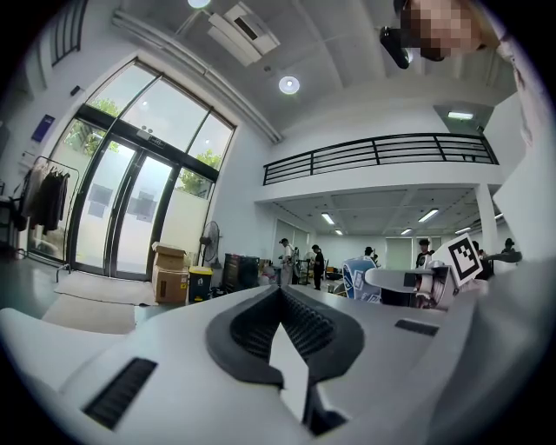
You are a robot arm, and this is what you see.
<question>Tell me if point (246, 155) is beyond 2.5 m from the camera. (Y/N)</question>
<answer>Y</answer>
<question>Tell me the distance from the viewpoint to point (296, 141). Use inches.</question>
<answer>about 142.2 in</answer>
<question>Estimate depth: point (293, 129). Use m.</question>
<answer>about 3.675 m</answer>
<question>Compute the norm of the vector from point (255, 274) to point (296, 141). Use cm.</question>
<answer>about 384.8 cm</answer>
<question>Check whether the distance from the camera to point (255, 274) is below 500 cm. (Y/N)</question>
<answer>Y</answer>
